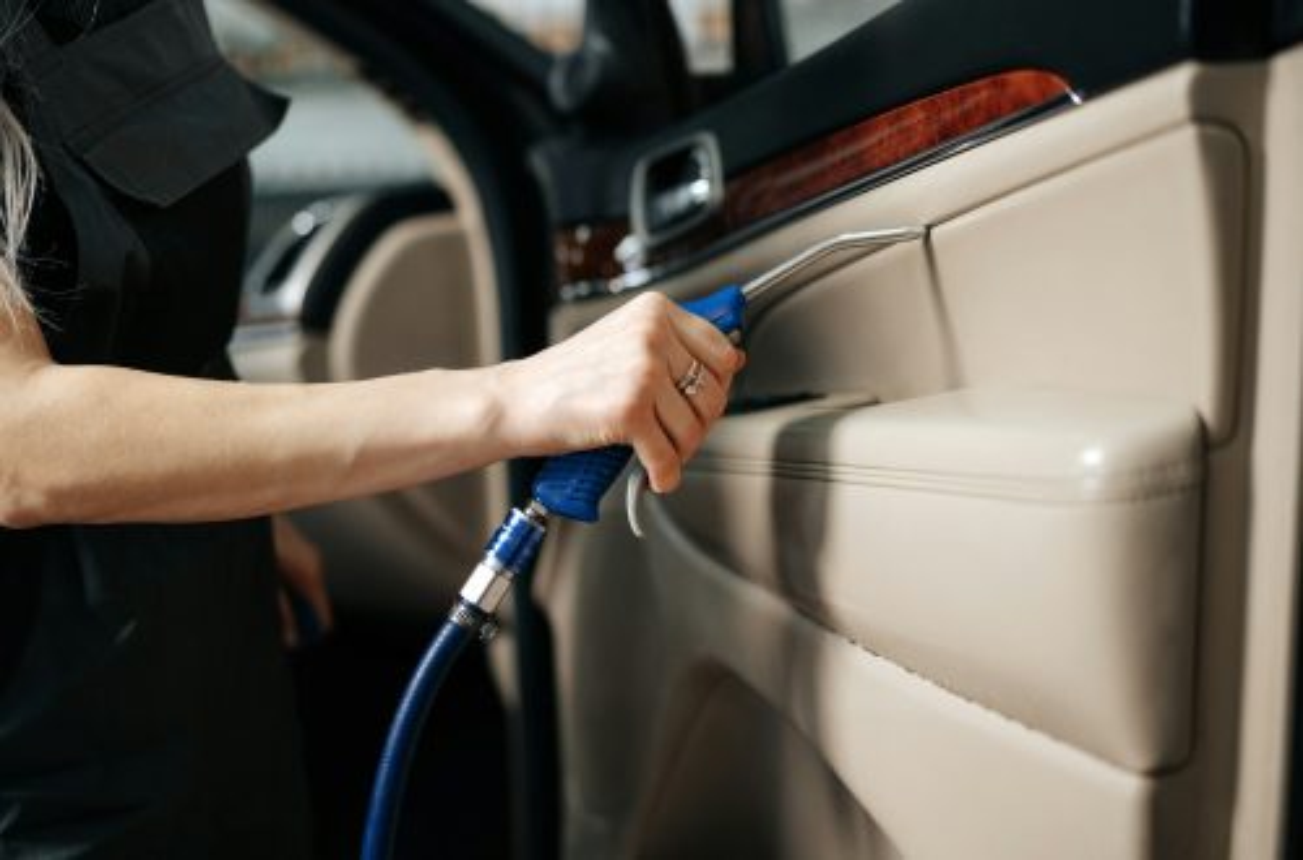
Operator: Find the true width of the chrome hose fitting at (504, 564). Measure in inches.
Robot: 0.8
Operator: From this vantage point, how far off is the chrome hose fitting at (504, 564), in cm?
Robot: 92.0
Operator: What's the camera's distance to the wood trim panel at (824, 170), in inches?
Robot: 40.2
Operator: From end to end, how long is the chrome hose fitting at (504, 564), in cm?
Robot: 6.9
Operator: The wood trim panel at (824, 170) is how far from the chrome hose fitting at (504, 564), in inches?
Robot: 11.1
